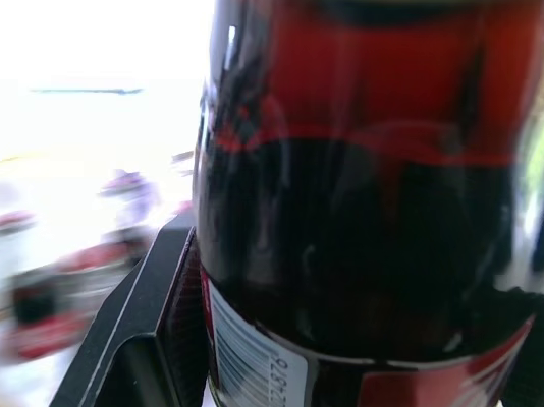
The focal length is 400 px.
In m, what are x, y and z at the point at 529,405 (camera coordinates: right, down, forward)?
(0.042, 0.033, 0.065)

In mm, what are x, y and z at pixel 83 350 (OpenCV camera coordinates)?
(-27, 21, 58)

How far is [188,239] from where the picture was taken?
72mm

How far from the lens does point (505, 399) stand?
2.75 inches

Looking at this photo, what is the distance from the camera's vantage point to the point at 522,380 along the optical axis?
0.218 ft

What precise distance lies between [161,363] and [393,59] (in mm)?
54

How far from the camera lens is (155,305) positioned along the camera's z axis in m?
0.062

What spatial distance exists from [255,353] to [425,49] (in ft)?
0.153

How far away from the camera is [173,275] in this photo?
0.067 metres

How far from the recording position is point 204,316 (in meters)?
0.067

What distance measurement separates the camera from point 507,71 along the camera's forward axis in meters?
0.050

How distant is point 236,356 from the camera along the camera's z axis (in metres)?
0.060

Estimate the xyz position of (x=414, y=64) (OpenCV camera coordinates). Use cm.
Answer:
(1.8, -1.7, 4.9)

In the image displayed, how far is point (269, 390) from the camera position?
0.059 meters
